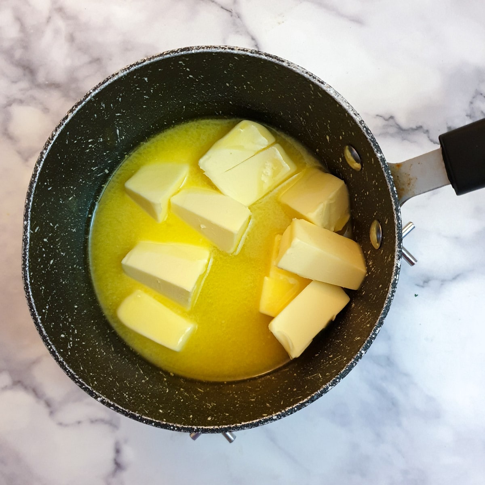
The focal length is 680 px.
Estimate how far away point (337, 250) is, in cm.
34.0
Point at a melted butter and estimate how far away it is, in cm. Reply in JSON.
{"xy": [225, 278], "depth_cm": 36.1}
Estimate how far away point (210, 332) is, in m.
0.361
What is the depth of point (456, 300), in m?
0.367
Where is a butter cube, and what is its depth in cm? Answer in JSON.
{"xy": [321, 254], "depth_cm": 33.4}
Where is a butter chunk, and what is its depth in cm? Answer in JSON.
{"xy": [169, 269], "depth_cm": 35.2}
